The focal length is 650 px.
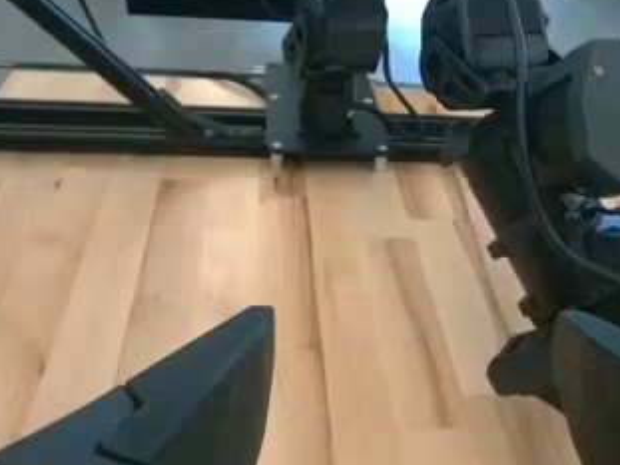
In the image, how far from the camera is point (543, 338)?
1.128ft

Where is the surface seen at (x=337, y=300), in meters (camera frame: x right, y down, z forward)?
(0.023, 0.054, 0.515)

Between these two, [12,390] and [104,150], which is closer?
[12,390]

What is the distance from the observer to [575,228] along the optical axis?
1.183 feet

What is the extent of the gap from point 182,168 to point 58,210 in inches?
4.85

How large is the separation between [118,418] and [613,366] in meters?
0.06

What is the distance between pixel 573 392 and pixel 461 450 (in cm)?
33.9

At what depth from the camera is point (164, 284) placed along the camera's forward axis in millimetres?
520

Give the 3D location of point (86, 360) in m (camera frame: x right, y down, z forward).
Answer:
(-0.150, 0.086, 0.455)

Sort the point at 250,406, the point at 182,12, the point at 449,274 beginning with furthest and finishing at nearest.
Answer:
the point at 182,12, the point at 449,274, the point at 250,406

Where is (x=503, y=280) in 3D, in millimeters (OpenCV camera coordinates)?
(167, 41, 546)

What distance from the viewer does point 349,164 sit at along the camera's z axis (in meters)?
0.68

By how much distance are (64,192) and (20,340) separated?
183 millimetres

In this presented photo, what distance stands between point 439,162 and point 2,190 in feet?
1.41

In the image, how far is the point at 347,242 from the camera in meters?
0.58

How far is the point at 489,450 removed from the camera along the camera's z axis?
0.41m

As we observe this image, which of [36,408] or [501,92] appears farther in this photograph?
[36,408]

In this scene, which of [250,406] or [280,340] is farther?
[280,340]

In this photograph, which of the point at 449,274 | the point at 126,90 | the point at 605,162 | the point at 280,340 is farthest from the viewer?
the point at 126,90

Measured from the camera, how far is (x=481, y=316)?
508mm

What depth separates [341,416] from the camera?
427 millimetres

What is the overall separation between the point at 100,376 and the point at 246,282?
133 millimetres

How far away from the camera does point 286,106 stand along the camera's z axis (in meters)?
0.71
